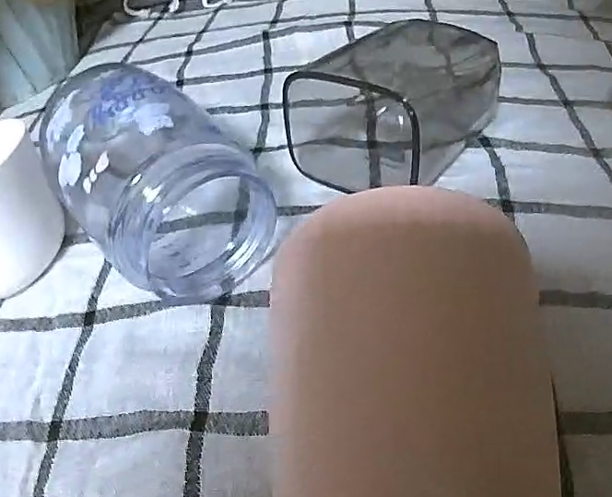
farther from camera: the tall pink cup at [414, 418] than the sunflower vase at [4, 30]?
no

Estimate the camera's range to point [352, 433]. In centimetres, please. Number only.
9.9

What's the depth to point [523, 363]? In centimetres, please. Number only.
10.4

